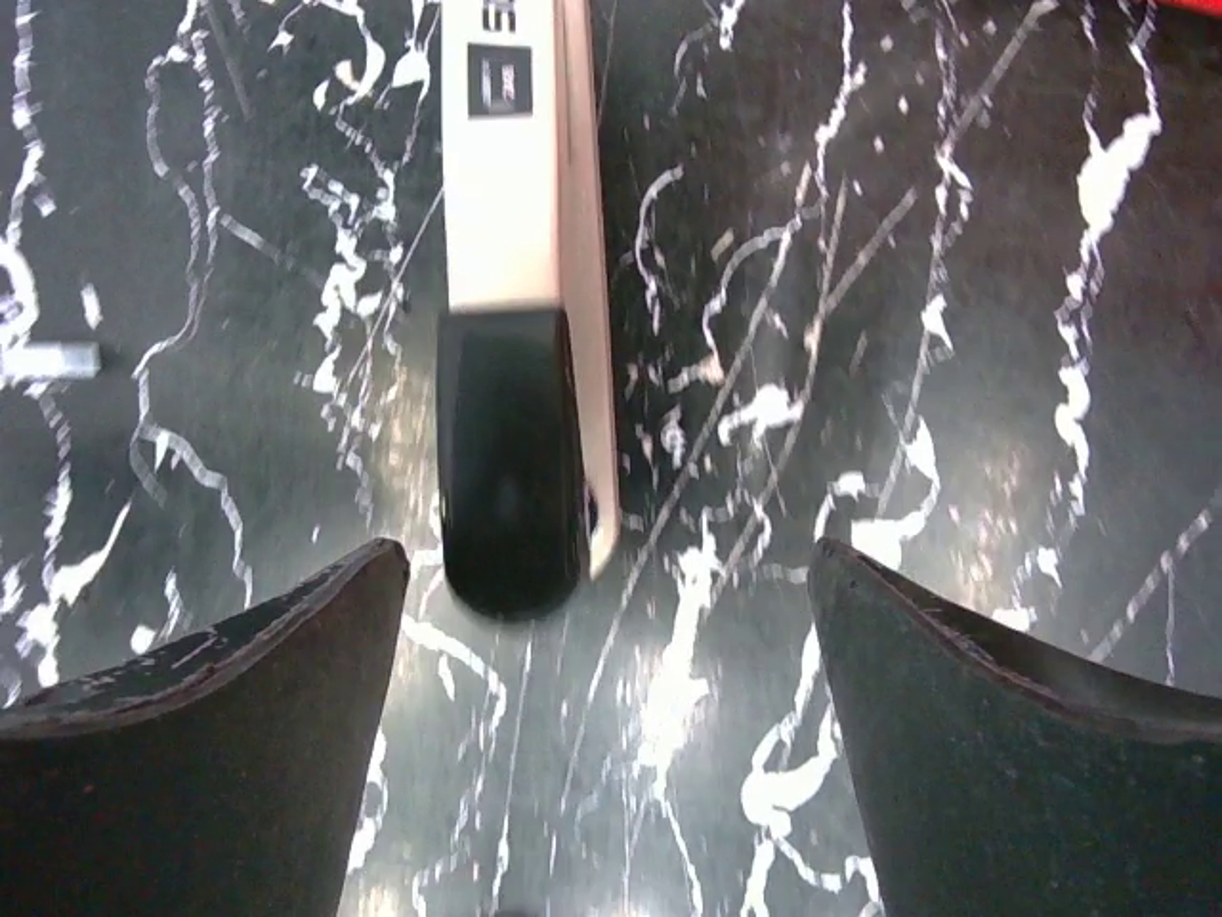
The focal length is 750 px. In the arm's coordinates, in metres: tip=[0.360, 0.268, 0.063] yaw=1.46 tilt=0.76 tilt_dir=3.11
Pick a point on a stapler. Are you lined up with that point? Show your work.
Stapler: pixel (506, 287)
Where the gripper would land if lowered vertically: (628, 516)
Gap right in the picture ~ -0.019 m
Gap up in the picture ~ 0.055 m
Picture right, in the arm's axes = (cos(yaw), sin(yaw)) = (cos(1.46), sin(1.46)) = (0.111, 0.994)
Picture up, in the arm's axes = (-sin(yaw), cos(yaw)) = (-0.994, 0.111)
Move = gap right * picture right + gap up * picture up = -0.019 * (0.111, 0.994) + 0.055 * (-0.994, 0.111) = (-0.057, -0.013) m
New position = tip + move = (0.360, 0.268) + (-0.057, -0.013) = (0.303, 0.255) m
Length of the move = sqrt((-0.057)**2 + (-0.013)**2) = 0.058 m
Lined up (within 0.02 m)? 0.058 >= 0.02, so no
